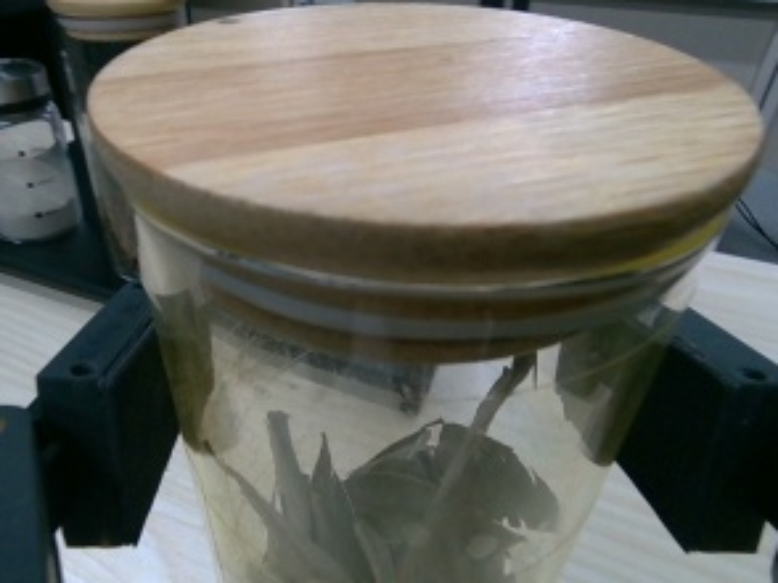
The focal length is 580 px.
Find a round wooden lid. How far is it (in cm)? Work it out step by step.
Pixel: (414, 144)
Opposite edges: (104, 145), (758, 145)
Apparent size = 758 - 104 = 654 px
Actual size ≈ 6.0 cm
Depth = focal length · actual size / apparent size = 580 · 6.0 / 654 = 5.3 cm
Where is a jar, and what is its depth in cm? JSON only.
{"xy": [9, 117], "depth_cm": 34.2}
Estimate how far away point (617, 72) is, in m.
0.07
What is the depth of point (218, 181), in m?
0.05
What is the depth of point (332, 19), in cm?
8.9
